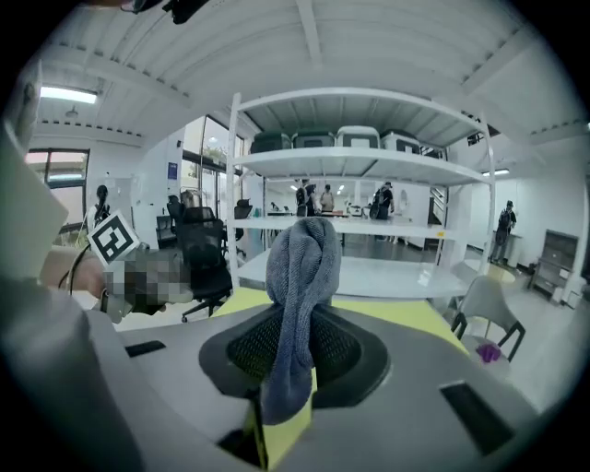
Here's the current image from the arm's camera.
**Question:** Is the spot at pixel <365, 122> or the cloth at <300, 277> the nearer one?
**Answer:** the cloth at <300, 277>

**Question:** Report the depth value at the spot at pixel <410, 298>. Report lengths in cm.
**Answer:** 69.0 cm

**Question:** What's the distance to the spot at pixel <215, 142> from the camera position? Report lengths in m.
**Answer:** 4.446 m

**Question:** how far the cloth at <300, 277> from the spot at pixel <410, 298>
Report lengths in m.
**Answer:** 0.997 m

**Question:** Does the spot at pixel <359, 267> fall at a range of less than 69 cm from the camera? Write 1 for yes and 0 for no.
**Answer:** 0

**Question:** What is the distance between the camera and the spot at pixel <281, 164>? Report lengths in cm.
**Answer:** 91.5 cm

